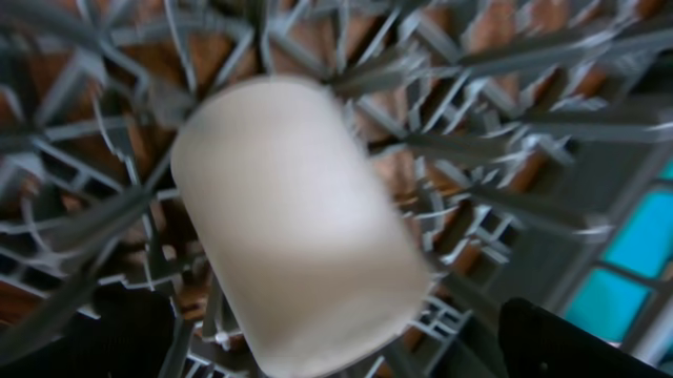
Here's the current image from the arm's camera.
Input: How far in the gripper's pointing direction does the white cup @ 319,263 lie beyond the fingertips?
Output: ~0.4 inches
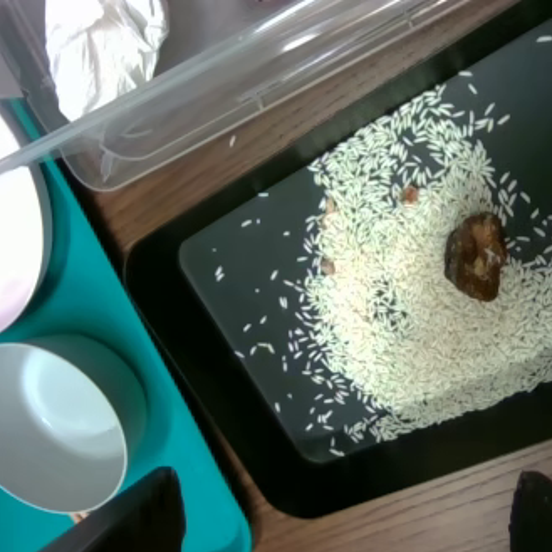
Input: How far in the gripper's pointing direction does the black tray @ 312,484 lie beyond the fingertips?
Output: ~7.5 inches
